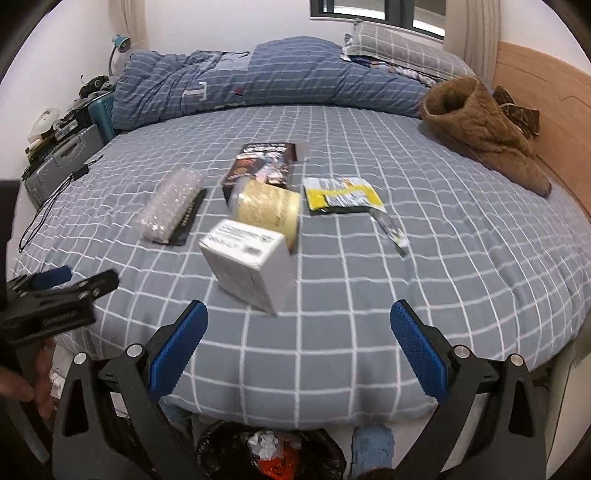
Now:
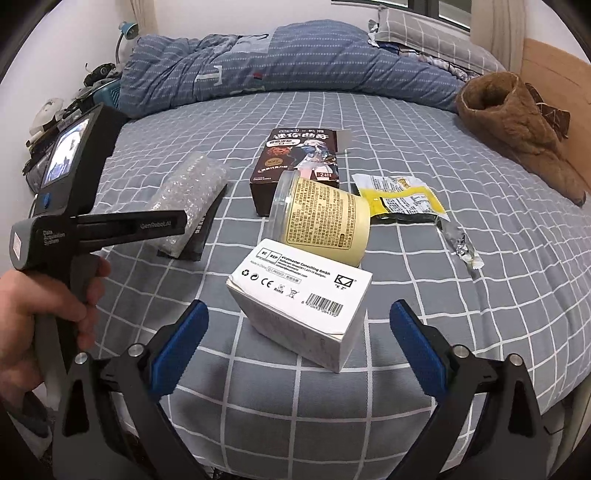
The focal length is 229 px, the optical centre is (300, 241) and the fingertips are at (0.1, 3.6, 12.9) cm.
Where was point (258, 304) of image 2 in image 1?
[214, 253]
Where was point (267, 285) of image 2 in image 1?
[222, 243]
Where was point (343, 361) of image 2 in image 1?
[277, 302]
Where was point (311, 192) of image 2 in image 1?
[257, 190]
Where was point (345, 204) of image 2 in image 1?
[281, 197]
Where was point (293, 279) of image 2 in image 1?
[237, 239]
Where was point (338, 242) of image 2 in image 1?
[275, 222]
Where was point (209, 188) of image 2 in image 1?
[194, 192]
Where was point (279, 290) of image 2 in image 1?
[228, 245]
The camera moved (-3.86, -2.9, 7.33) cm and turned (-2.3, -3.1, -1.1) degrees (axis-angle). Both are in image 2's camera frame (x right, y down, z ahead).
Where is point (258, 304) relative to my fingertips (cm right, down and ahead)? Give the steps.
Match in image 1: (214, 253)
Lens distortion: small
With the camera's turn undone = (214, 253) rotated by (2.3, 3.1, 1.1) degrees = (228, 242)
Parallax in y = 242 - 304 = -62 px
Pixels from centre = 242 - 241 = 1 px
Depth = (focal length * move down - pixels from centre * move ahead) / parallax = (229 * (-2.9) - 1 * 7.33) / (-62) = (-664.1 - 7.33) / (-62) = -671.43 / (-62) = 10.8 cm
Right of the camera: about -2.1 cm
Down from the camera: about 3.1 cm
Offset = (right, down, depth) - fingertips = (-2.1, 3.1, 10.8) - (0.1, 3.6, 12.9) = (-2.2, -0.5, -2.1) cm
Between the fingers? maybe
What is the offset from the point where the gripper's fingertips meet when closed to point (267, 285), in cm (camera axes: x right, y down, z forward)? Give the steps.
Match in image 1: (222, 243)
Lens distortion: small
With the camera's turn undone = (222, 243) rotated by (2.3, 3.1, 1.1) degrees = (236, 232)
Parallax in y = 232 - 285 = -53 px
Pixels from centre = 232 - 241 = -9 px
Depth = (focal length * move down - pixels from centre * move ahead) / parallax = (229 * (-2.9) - (-9) * 7.33) / (-53) = (-664.1 - (-65.97)) / (-53) = -598.13 / (-53) = 11.3 cm
Right of the camera = (x - centre x) * depth / focal length = (267 - 300) * 11.3 / 229 = -1.6 cm
Down from the camera = (y - centre y) * depth / focal length = (285 - 241) * 11.3 / 229 = 2.2 cm
Offset = (right, down, depth) - fingertips = (-1.6, 2.2, 11.3) - (0.1, 3.6, 12.9) = (-1.7, -1.4, -1.6) cm
Between the fingers? maybe
